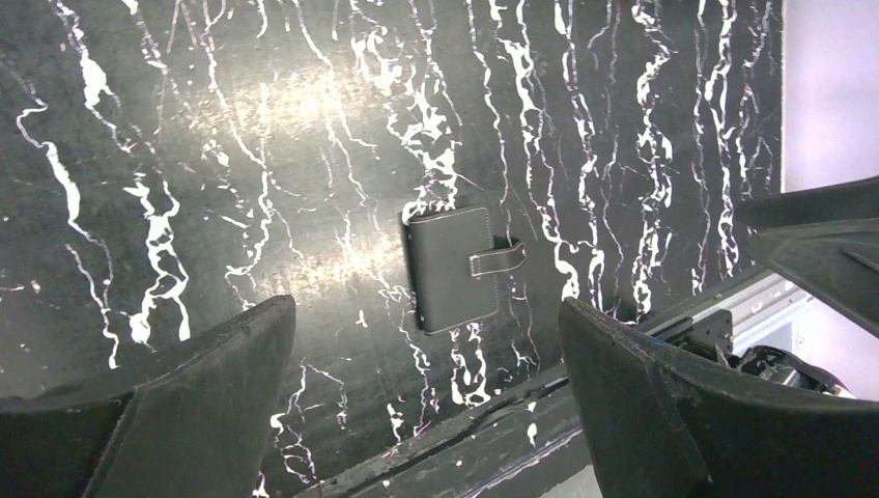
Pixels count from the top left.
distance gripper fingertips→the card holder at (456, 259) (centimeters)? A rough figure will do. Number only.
24

